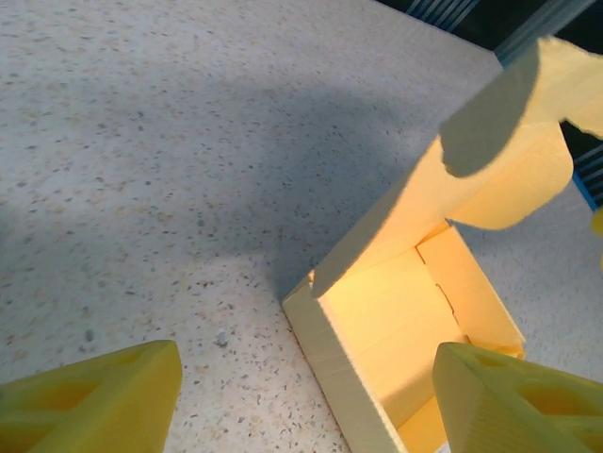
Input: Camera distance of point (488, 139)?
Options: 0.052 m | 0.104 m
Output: 0.104 m
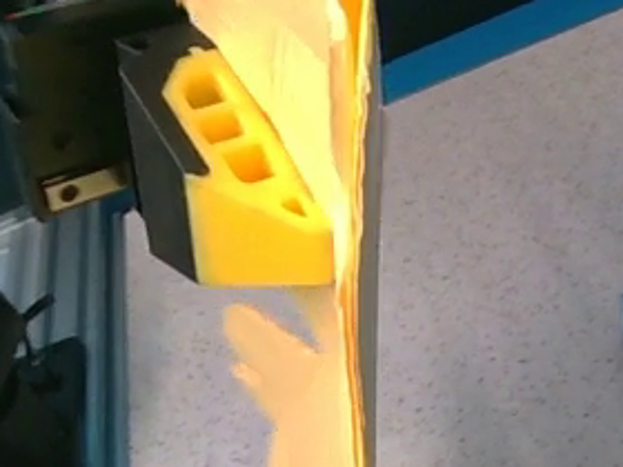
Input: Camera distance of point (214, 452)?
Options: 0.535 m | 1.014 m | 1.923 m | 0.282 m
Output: 0.535 m
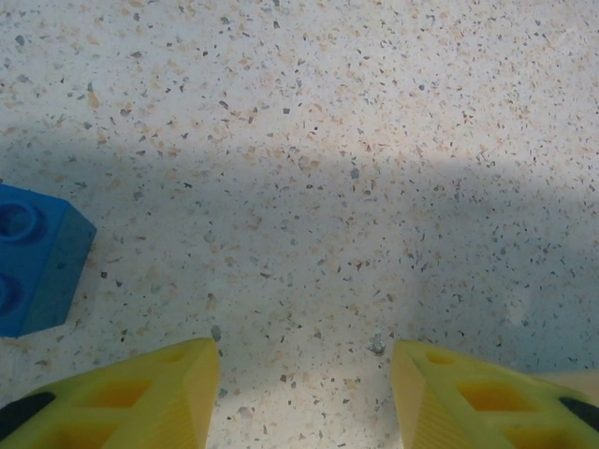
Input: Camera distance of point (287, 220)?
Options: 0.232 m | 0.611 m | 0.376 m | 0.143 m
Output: 0.143 m
